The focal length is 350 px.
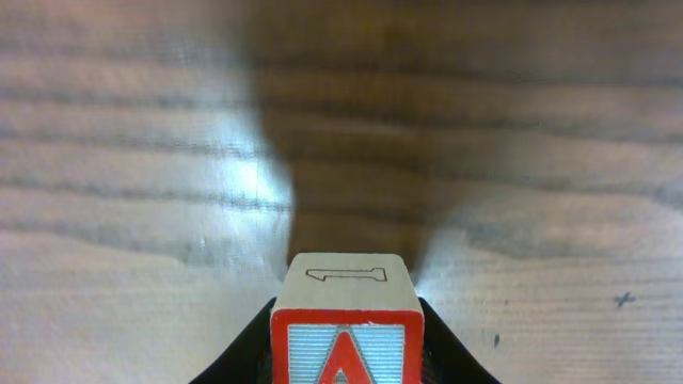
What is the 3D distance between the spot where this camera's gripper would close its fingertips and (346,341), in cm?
2.7

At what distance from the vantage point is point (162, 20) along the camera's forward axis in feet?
0.214

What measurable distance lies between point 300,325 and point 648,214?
0.285 ft

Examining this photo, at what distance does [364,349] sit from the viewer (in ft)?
0.226

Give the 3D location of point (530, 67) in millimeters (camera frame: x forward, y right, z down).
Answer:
(67, 36, -24)

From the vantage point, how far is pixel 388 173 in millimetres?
81

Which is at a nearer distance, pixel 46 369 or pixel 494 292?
pixel 494 292

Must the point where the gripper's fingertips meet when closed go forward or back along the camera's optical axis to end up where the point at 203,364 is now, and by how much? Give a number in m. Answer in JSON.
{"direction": "forward", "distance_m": 0.032}

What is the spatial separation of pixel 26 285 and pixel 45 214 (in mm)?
34

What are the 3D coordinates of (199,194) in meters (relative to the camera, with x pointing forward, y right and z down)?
(0.086, -0.036, 0.001)

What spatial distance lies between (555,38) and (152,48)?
3.05 inches

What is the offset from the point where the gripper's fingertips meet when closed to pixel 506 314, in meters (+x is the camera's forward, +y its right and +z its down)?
(0.010, 0.050, 0.003)

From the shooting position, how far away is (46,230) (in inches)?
3.75

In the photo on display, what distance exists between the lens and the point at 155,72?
0.071 metres

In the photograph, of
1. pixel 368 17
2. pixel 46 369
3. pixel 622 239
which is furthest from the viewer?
pixel 46 369

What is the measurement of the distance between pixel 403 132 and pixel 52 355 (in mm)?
152

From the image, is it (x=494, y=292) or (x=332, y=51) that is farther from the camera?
(x=494, y=292)

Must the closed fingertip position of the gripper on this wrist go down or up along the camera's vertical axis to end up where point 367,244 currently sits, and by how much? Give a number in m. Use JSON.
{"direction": "up", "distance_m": 0.020}

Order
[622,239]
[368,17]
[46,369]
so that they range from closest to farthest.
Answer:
[368,17], [622,239], [46,369]

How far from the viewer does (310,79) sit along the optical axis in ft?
0.230

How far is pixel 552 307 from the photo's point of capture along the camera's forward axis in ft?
0.337

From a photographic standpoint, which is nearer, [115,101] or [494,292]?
[115,101]

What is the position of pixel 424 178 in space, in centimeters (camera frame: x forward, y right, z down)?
(8.1, 1.9, -0.3)

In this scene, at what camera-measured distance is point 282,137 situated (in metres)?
0.077

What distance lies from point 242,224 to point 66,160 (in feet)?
0.145

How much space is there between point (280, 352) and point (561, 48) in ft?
0.265

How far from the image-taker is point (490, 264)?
0.310 ft
